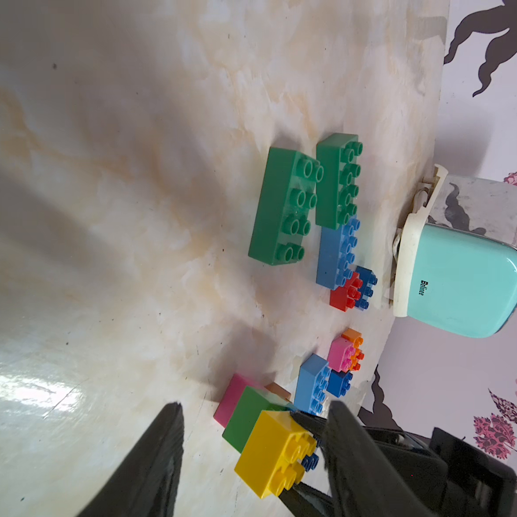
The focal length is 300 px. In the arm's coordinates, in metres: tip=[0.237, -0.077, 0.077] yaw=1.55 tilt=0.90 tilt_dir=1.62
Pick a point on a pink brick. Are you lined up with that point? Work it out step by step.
Pink brick: pixel (240, 381)
Where the gripper would land if lowered vertically: (137, 336)
Offset right in the image ≈ 0.065 m
Offset up in the image ≈ -0.074 m
Image right, in the arm's axes = (cos(yaw), sin(yaw)) = (cos(1.55), sin(1.55)) = (0.021, 1.000)
Image up, in the arm's axes = (-sin(yaw), cos(yaw)) = (-1.000, 0.021)
Move = offset right × image right + offset up × image up = 0.065 × (0.021, 1.000) + (-0.074) × (-1.000, 0.021) = (0.075, 0.063) m
Target = tip + move = (0.237, -0.077) + (0.075, 0.063) = (0.312, -0.014) m
Length of the move = √(0.075² + 0.063²) = 0.098 m
Lined up (within 0.02 m)? 0.098 ≥ 0.02, so no
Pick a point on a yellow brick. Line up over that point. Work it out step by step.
Yellow brick: pixel (269, 469)
Where the gripper would land if lowered vertically: (137, 336)
Offset right in the image ≈ 0.027 m
Offset up in the image ≈ -0.067 m
Image right, in the arm's axes = (cos(yaw), sin(yaw)) = (cos(1.55), sin(1.55)) = (0.021, 1.000)
Image up, in the arm's axes = (-sin(yaw), cos(yaw)) = (-1.000, 0.021)
Move = offset right × image right + offset up × image up = 0.027 × (0.021, 1.000) + (-0.067) × (-1.000, 0.021) = (0.068, 0.026) m
Target = tip + move = (0.237, -0.077) + (0.068, 0.026) = (0.305, -0.051) m
Length of the move = √(0.068² + 0.026²) = 0.073 m
Lined up to begin with (within 0.02 m)? 0.073 ≥ 0.02, so no
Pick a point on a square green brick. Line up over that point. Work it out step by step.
Square green brick: pixel (258, 401)
Where the gripper would land if lowered vertically: (137, 336)
Offset right in the image ≈ 0.053 m
Offset up in the image ≈ -0.065 m
Image right, in the arm's axes = (cos(yaw), sin(yaw)) = (cos(1.55), sin(1.55)) = (0.021, 1.000)
Image up, in the arm's axes = (-sin(yaw), cos(yaw)) = (-1.000, 0.021)
Move = offset right × image right + offset up × image up = 0.053 × (0.021, 1.000) + (-0.065) × (-1.000, 0.021) = (0.066, 0.052) m
Target = tip + move = (0.237, -0.077) + (0.066, 0.052) = (0.303, -0.025) m
Length of the move = √(0.066² + 0.052²) = 0.084 m
Lined up to begin with (within 0.02 m)? 0.084 ≥ 0.02, so no
